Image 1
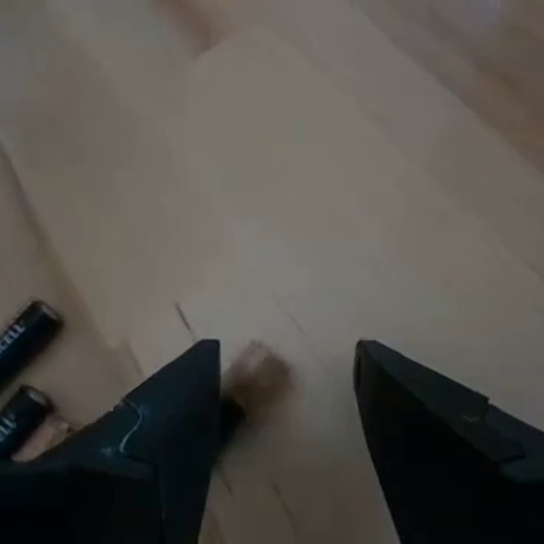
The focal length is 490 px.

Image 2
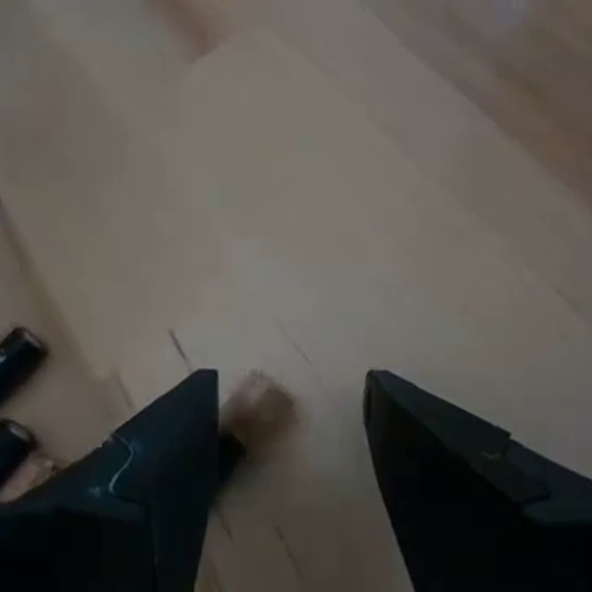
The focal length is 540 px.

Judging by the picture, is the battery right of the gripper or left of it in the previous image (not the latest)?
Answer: Left.
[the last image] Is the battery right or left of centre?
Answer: Left.
